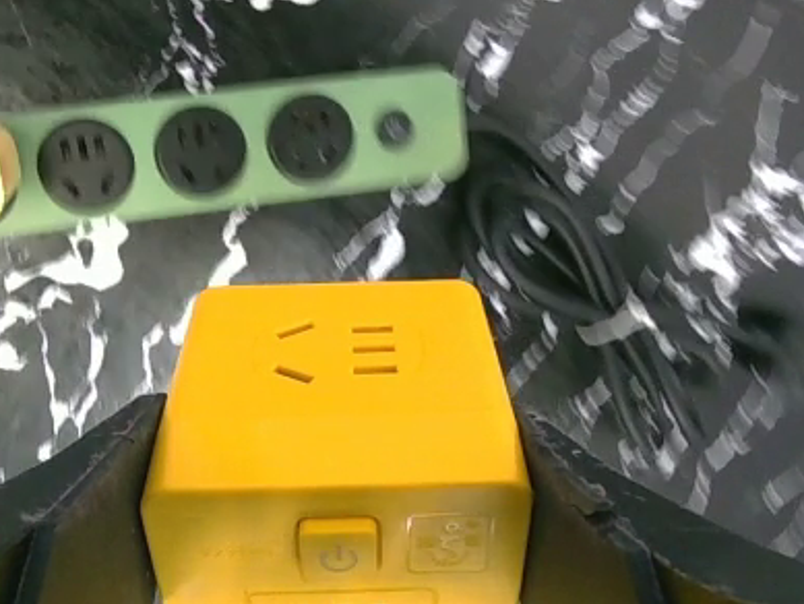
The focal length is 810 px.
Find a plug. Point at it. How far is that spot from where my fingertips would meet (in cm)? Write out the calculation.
Where the fingertips would meet: at (342, 431), depth ≈ 14.9 cm
Plug: at (337, 499), depth ≈ 11.7 cm
Ahead = object depth − fingertip depth = 11.7 − 14.9 = -3.2 cm
Right of the fingertips ≈ 0.0 cm
Down from the fingertips ≈ 0.6 cm
Straight-line distance = √(ahead² + right² + down²) = √((-3.2)² + 0.0² + 0.6²) = 3.3 cm
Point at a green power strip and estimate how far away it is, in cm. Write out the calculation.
Position in the image: (375, 131)
Edge pixels: (197, 96), (210, 209)
Size in pixels = √((210 − 197)² + (209 − 96)²) = 114 px
True size ≈ 4.4 cm
Distance from the camera = focal length × true size ÷ size in pixels = 810 × 4.4 ÷ 114 = 31.3 cm
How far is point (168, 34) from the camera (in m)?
0.337
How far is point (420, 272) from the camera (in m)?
0.383
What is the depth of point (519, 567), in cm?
12.5
